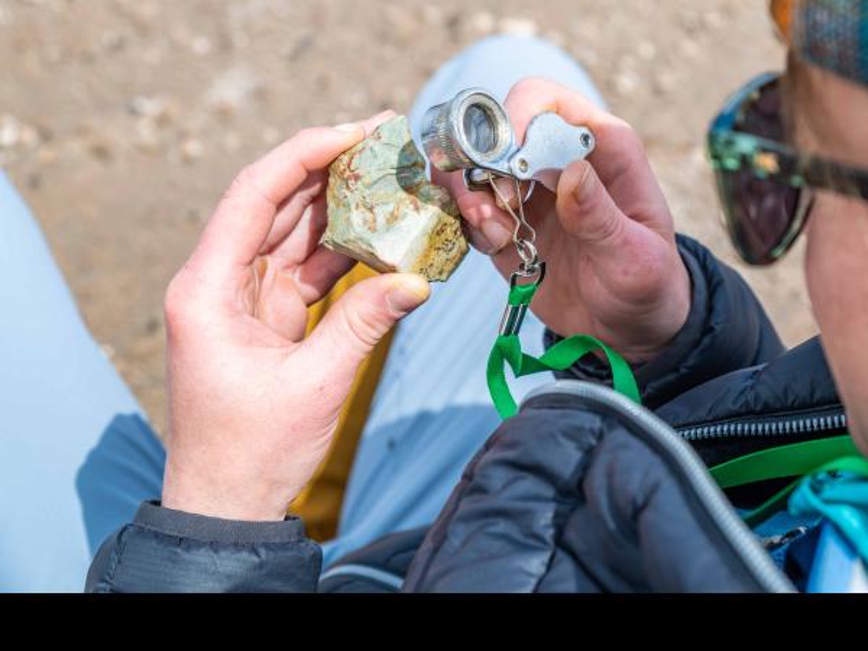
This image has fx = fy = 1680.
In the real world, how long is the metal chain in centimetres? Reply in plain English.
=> Estimated 4.8 centimetres.
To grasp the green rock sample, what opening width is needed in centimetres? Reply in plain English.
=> I'd estimate 5.3 centimetres.
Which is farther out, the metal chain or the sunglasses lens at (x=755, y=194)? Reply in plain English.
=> The metal chain, it's more distant.
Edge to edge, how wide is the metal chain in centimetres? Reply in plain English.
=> About 1.0 centimetres across.
